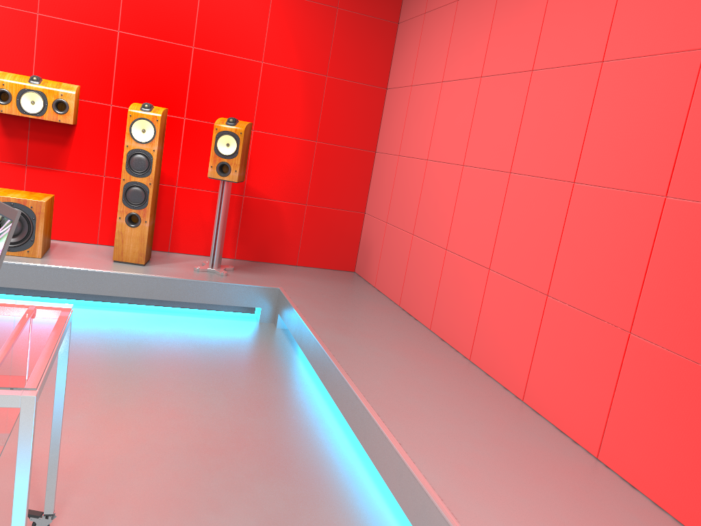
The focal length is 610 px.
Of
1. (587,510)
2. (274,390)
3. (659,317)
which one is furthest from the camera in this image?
(274,390)

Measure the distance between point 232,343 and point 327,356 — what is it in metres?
0.89

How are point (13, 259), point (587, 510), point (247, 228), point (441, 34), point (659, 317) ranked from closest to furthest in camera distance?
point (587, 510) < point (659, 317) < point (13, 259) < point (441, 34) < point (247, 228)

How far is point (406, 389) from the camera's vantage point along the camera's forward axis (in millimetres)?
2659

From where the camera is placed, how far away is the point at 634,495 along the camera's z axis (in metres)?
2.06

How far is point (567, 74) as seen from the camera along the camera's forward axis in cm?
270

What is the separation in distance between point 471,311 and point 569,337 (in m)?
0.79

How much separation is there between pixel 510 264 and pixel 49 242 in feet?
9.77

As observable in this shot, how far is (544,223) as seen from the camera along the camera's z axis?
274 centimetres

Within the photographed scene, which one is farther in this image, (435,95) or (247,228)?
(247,228)

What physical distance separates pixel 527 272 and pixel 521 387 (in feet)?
1.73

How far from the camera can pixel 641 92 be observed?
2271 mm

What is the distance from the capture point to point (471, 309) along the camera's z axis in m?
3.26

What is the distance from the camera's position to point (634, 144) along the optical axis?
2280 millimetres

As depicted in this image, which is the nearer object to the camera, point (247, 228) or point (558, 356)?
point (558, 356)

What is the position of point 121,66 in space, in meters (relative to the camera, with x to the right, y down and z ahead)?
(-1.59, -1.37, 4.21)

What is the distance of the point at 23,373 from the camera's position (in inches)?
46.4

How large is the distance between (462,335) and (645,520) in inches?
59.0

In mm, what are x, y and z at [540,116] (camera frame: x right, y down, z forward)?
(893, -687, 2854)

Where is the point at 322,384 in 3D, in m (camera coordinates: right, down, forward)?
(-0.15, 0.64, 3.21)

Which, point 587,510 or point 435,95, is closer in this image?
point 587,510

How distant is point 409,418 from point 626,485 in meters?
0.79

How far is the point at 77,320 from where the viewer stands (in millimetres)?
3527
